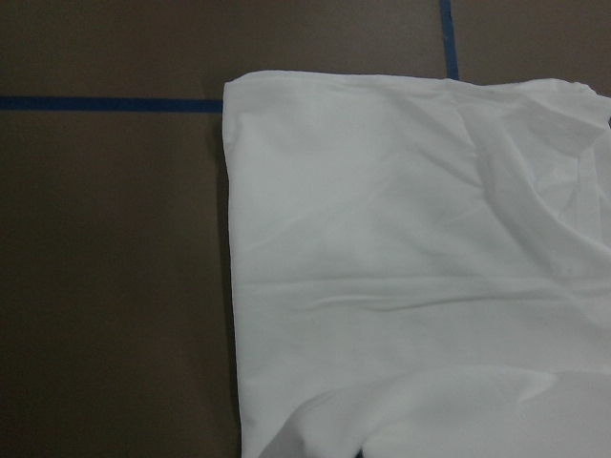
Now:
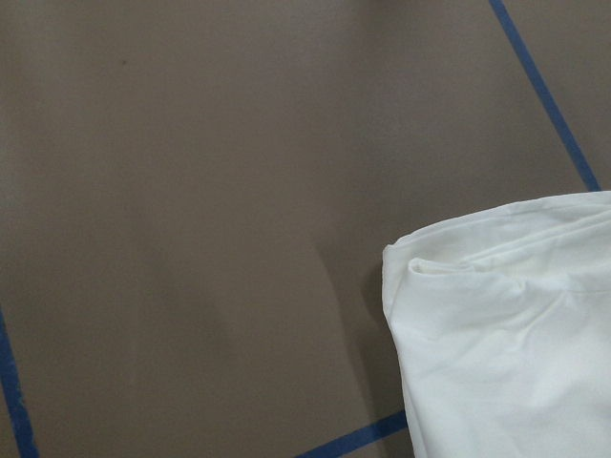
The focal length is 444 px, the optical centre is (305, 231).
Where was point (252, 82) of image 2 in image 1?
out of view
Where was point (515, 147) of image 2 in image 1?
out of view
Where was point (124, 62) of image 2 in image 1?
out of view
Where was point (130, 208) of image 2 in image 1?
out of view
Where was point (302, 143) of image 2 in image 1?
out of view
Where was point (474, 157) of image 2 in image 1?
out of view
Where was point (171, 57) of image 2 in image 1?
out of view
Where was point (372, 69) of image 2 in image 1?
out of view
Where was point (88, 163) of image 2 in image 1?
out of view
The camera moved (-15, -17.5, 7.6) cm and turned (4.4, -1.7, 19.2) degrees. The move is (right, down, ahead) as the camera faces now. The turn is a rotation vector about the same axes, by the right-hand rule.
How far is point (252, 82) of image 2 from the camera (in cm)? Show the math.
In image 1: out of view, so can't triangulate
Depth ≈ 31.3 cm
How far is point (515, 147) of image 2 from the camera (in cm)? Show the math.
In image 1: out of view, so can't triangulate
Depth ≈ 31.6 cm
